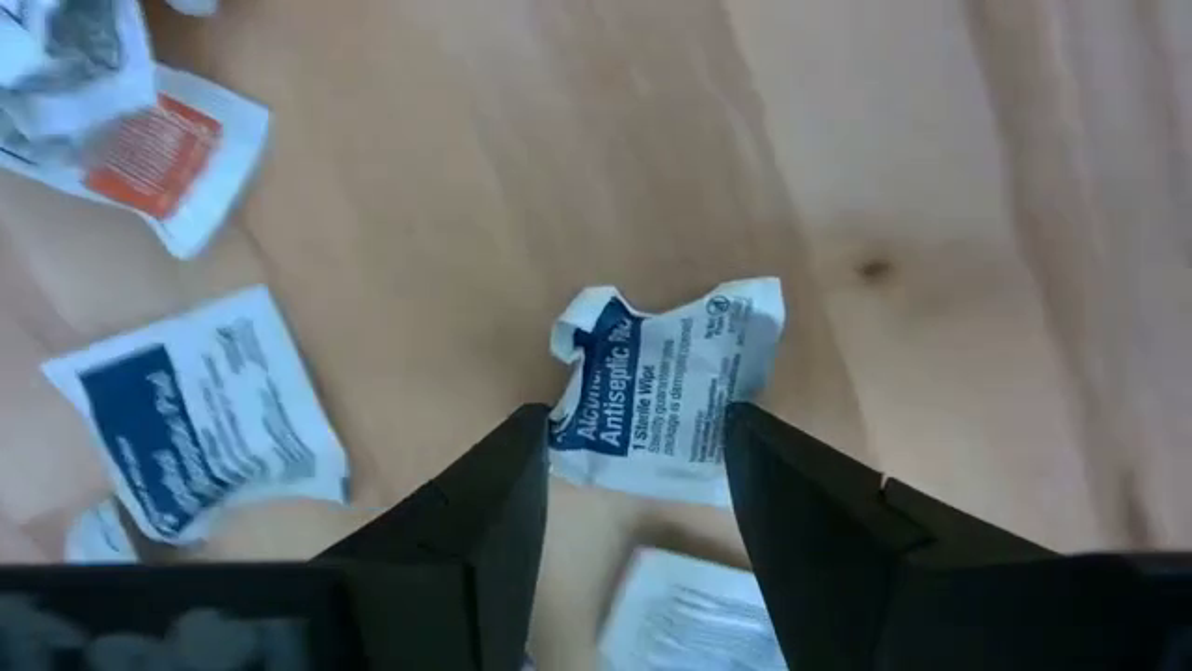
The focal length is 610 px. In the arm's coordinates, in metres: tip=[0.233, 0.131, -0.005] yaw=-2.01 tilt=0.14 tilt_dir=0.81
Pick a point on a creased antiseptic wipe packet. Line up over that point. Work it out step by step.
Creased antiseptic wipe packet: pixel (662, 392)
Spot straight below the gripper: (651, 431)
Error right in the image ≈ 0.002 m
Error up in the image ≈ 0.008 m
Image right, in the arm's axes = (cos(yaw), sin(yaw)) = (cos(-2.01), sin(-2.01)) = (-0.425, -0.905)
Image up, in the arm's axes = (-sin(yaw), cos(yaw)) = (0.905, -0.425)
Move = error right × image right + error up × image up = 0.002 × (-0.425, -0.905) + 0.008 × (0.905, -0.425) = (0.006, -0.005) m
Target = tip + move = (0.233, 0.131) + (0.006, -0.005) = (0.239, 0.126) m
Distance to move = √(0.006² + (-0.005)²) = 0.008 m
Lined up before moving (within 0.02 m)? 0.008 < 0.02, so yes
